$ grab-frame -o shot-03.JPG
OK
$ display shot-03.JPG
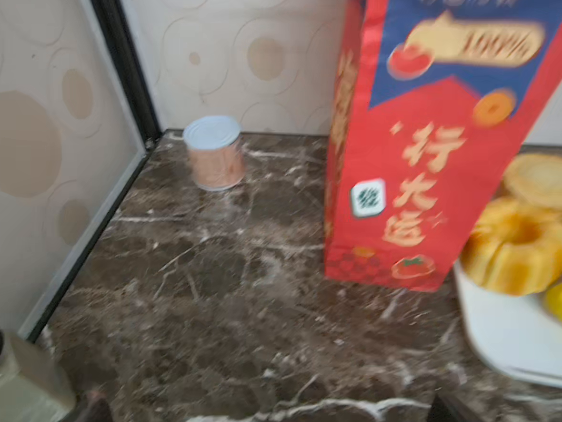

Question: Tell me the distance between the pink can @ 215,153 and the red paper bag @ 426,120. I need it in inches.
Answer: A straight line from the pink can @ 215,153 to the red paper bag @ 426,120 would be 10.0 in long.

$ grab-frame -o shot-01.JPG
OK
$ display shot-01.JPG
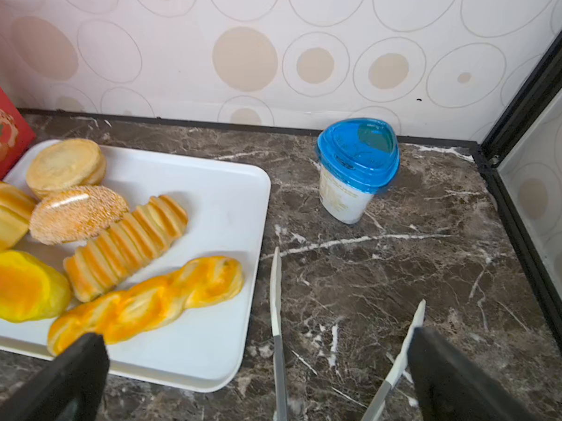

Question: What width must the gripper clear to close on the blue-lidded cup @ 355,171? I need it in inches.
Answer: The real-world width of the blue-lidded cup @ 355,171 is close to 3.5 in.

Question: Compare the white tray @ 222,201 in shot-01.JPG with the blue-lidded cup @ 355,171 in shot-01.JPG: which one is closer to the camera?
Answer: The white tray @ 222,201 in shot-01.JPG and the blue-lidded cup @ 355,171 in shot-01.JPG differ in depth, and the closer of them is the blue-lidded cup.

